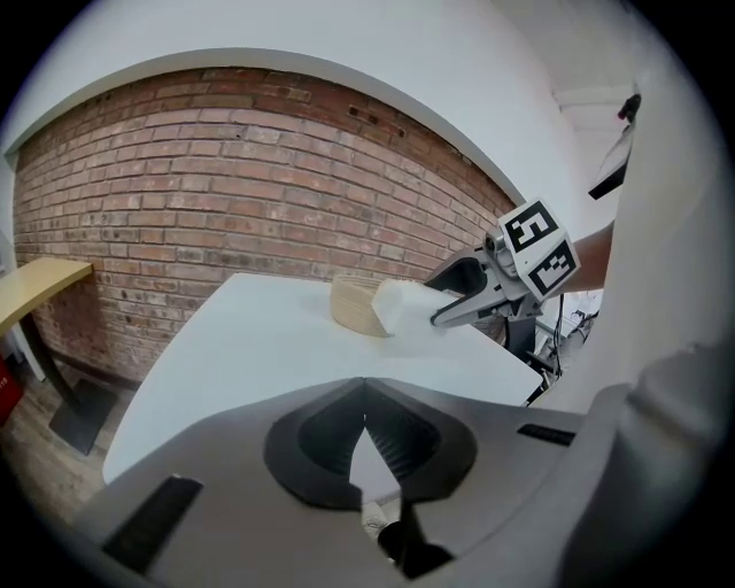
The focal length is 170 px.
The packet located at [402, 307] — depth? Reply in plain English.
From where the picture was taken, the packet located at [402, 307] is about 8.2 in away.
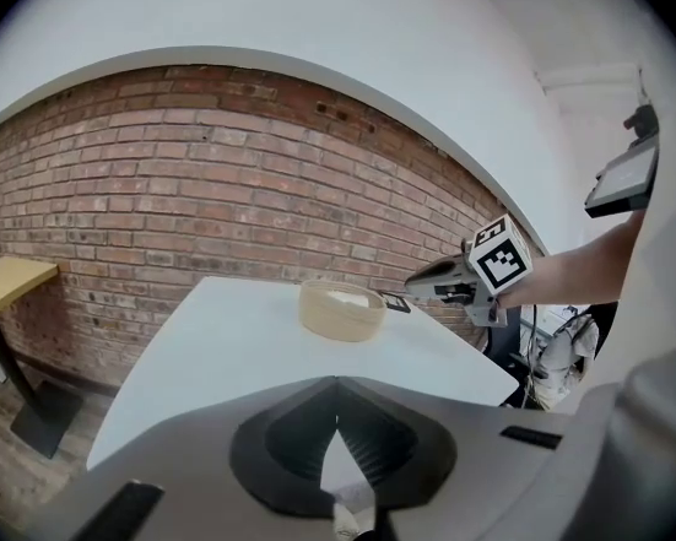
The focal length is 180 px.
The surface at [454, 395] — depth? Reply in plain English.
From where the picture was taken, the surface at [454, 395] is about 10.8 in away.
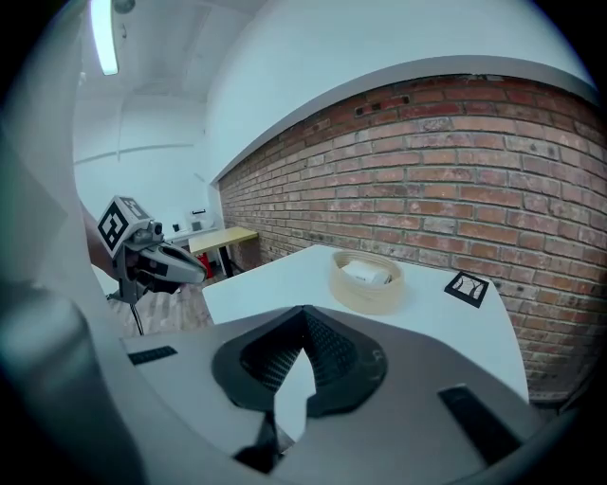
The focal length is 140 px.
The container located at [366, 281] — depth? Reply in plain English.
From where the picture was taken, the container located at [366, 281] is about 10.9 in away.
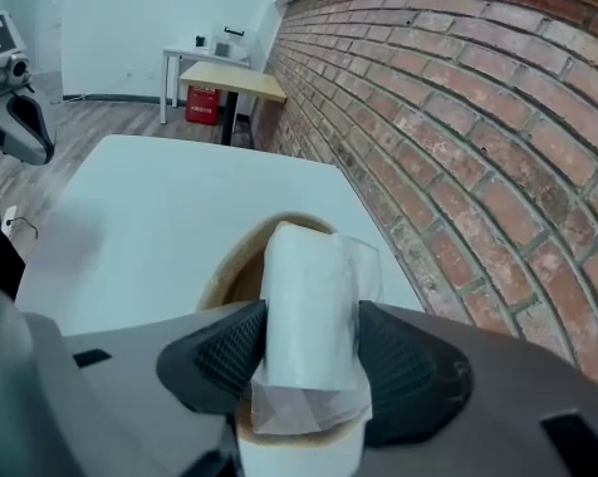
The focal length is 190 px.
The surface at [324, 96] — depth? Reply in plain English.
From where the picture was taken, the surface at [324, 96] is about 23.1 in away.
